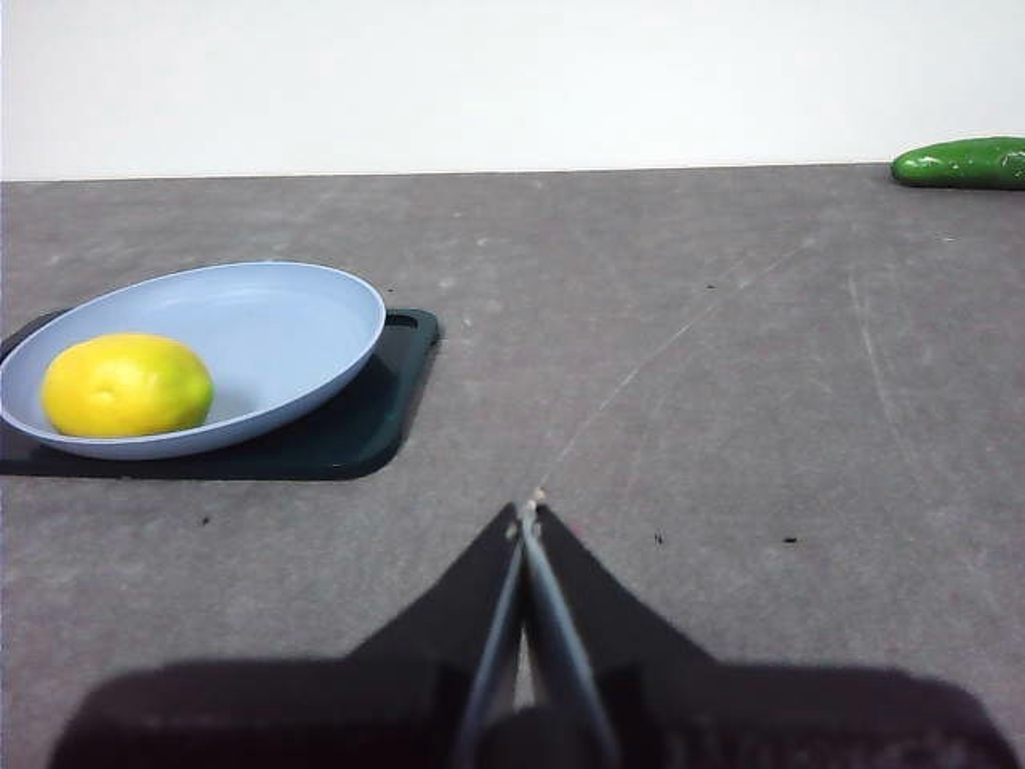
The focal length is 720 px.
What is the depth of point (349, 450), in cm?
34.9
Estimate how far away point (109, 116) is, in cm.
76.0
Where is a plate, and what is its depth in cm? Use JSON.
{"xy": [289, 330], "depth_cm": 44.4}
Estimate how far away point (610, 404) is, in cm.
38.7
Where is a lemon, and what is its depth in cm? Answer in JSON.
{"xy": [127, 385], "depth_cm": 31.8}
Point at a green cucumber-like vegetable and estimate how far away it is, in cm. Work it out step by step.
Location: (966, 161)
Edges: (957, 140), (957, 188)
Size in the image = 188 - 140 = 48 px
Actual size ≈ 4.3 cm
Depth = focal length · actual size / size in the image = 720 · 4.3 / 48 = 64.5 cm
